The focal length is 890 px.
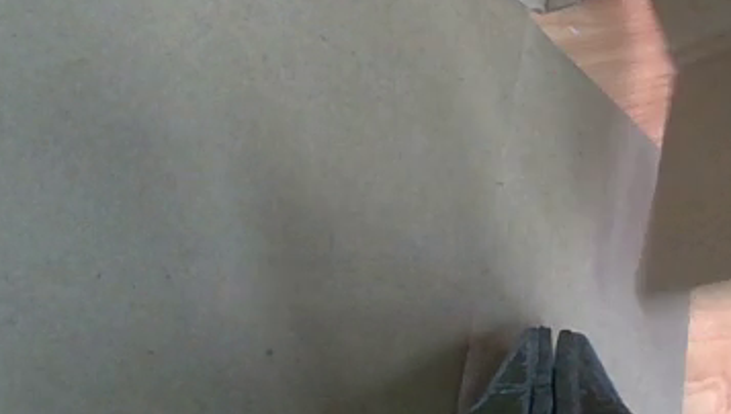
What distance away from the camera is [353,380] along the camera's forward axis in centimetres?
12.9

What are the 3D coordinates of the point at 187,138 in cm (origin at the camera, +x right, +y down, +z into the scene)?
(-2.2, -0.9, 12.0)

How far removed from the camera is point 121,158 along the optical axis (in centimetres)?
11.5

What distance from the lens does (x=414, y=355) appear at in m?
0.136

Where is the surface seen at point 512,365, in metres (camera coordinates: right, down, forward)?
(0.021, 0.022, 0.123)

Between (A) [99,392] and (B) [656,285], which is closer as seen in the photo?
(A) [99,392]

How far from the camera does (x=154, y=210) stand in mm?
116

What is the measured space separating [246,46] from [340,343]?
43mm

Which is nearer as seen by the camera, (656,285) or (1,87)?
(1,87)

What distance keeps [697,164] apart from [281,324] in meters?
0.093

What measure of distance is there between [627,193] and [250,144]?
8.3 cm

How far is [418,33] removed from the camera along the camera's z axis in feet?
0.480

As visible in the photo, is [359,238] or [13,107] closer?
[13,107]

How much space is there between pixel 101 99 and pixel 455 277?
59 millimetres

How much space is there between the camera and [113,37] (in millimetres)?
117

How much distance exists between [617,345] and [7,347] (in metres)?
0.106

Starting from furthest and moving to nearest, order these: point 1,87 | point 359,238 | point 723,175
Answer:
point 723,175
point 359,238
point 1,87

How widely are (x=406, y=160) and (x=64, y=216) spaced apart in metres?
0.052

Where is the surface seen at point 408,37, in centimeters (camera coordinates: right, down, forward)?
(0.7, -2.7, 14.5)

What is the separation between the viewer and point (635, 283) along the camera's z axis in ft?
0.559

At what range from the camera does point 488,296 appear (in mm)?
147

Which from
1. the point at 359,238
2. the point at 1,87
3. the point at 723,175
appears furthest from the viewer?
the point at 723,175

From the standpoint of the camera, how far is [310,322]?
12.6cm
